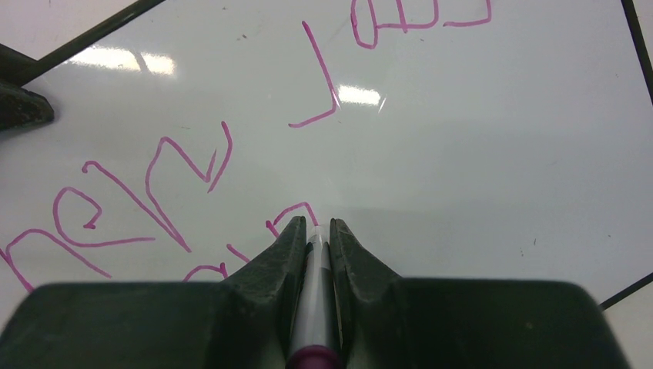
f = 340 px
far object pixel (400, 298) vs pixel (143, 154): pixel (143, 154)
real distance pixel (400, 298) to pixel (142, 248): 180 mm
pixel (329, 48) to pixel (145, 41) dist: 89 mm
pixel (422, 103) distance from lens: 179 mm
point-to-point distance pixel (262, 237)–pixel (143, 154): 75 mm
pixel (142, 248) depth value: 178 mm
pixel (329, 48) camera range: 169 mm
